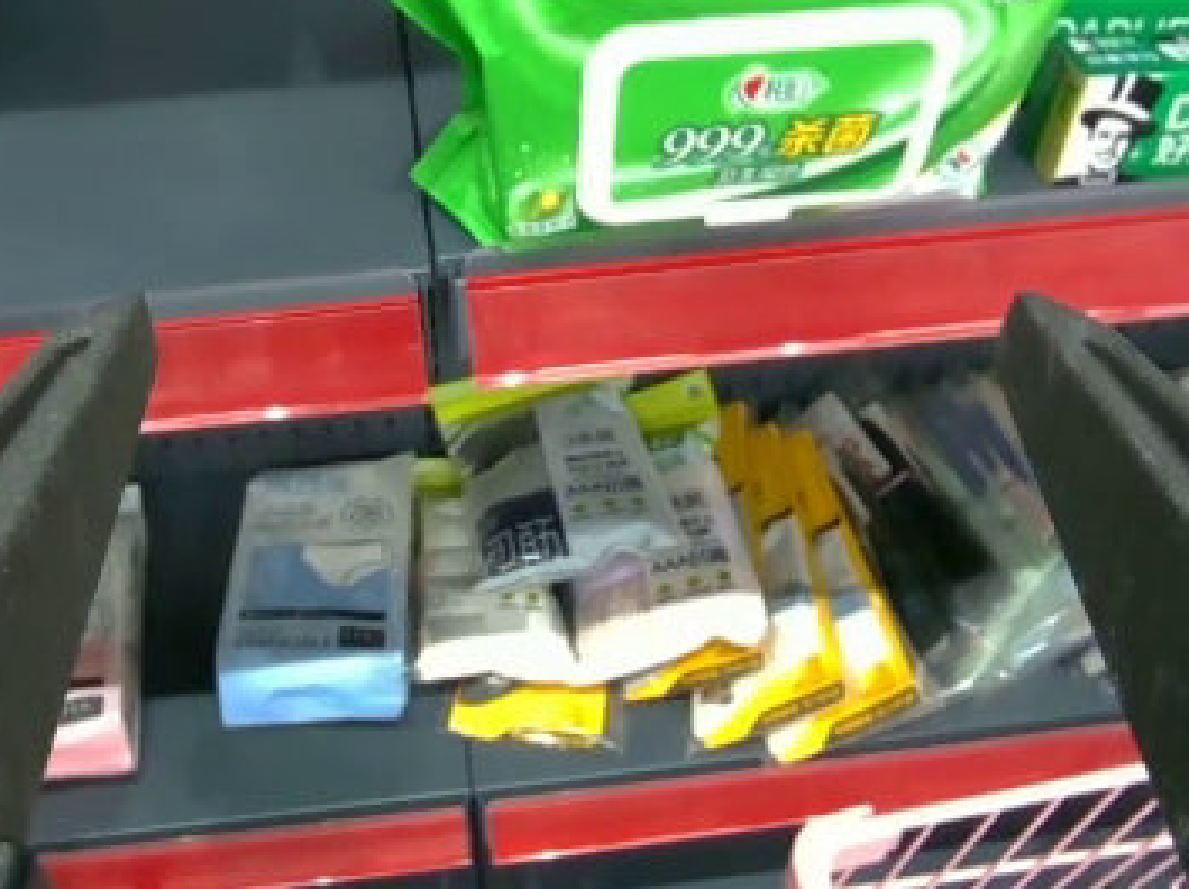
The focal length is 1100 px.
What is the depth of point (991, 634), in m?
0.79
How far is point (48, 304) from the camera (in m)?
0.37
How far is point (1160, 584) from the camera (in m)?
0.10
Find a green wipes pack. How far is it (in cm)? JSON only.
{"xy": [746, 48], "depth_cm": 32.6}
